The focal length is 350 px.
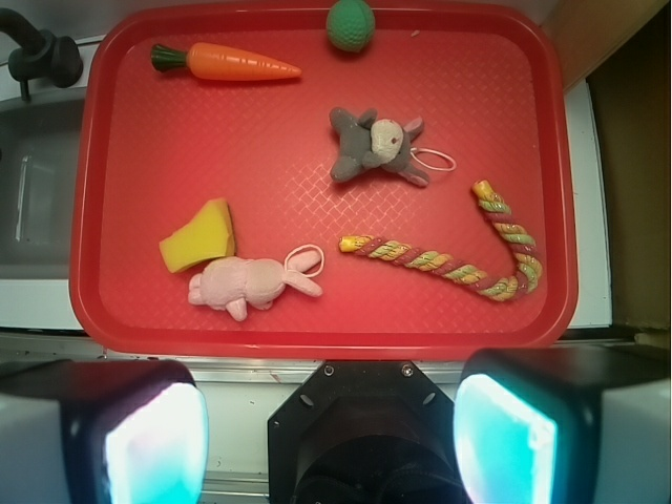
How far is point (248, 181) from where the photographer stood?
0.300m

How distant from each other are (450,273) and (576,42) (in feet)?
0.727

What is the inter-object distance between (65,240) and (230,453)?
240 millimetres

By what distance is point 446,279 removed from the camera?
0.937 feet

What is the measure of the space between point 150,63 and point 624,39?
389mm

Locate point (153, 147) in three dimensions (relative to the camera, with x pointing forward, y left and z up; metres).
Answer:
(0.306, 0.149, 0.099)

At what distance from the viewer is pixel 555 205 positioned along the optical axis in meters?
0.277

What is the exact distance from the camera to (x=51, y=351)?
0.298 m

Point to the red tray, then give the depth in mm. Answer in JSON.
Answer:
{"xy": [315, 324], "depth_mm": 289}

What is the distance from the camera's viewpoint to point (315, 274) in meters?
0.280

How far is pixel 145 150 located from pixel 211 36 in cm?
12.5

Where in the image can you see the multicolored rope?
(462, 272)

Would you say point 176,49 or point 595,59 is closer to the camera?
point 595,59

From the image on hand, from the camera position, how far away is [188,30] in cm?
31.2

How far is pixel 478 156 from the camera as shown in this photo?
29.3 centimetres

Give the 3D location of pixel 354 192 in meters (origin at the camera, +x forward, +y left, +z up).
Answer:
(0.295, -0.030, 0.055)

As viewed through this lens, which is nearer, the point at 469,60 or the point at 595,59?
the point at 595,59

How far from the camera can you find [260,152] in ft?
0.989
